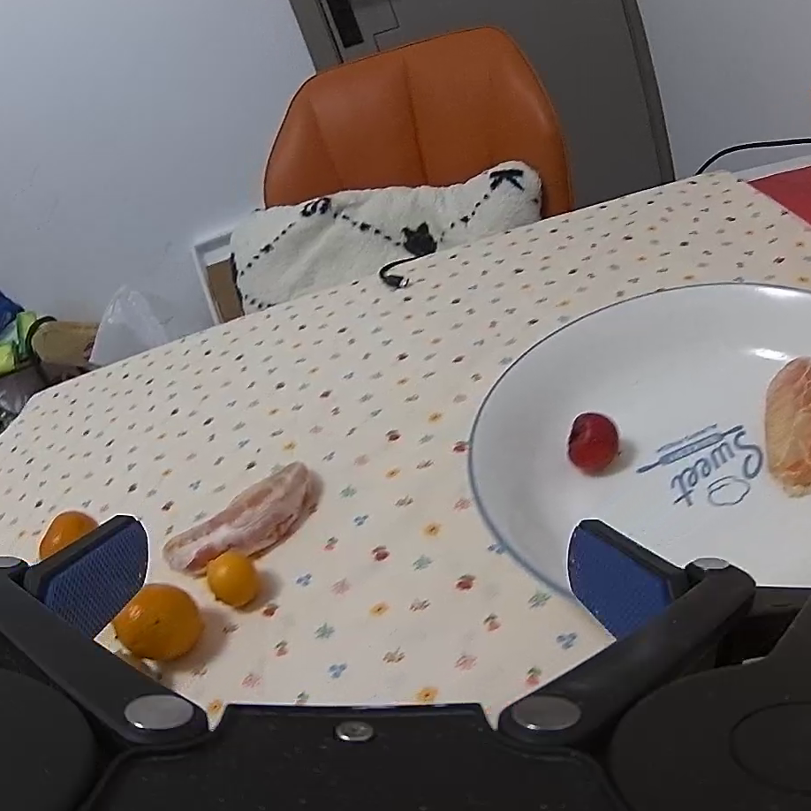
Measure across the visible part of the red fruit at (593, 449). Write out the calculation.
Real size ≈ 2.6 cm
Opposite edges: (593, 413), (593, 473)
Apparent size = 473 − 413 = 60 px
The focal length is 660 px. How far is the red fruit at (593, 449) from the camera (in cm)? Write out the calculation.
Distance from the camera = focal length × real size ÷ apparent size = 660 × 2.6 ÷ 60 = 28.6 cm
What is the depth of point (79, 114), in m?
1.61
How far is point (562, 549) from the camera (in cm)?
23.4
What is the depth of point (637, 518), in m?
0.24
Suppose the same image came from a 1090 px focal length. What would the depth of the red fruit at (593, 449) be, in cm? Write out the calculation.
Distance from the camera = focal length × real size ÷ apparent size = 1090 × 2.6 ÷ 60 = 47.2 cm
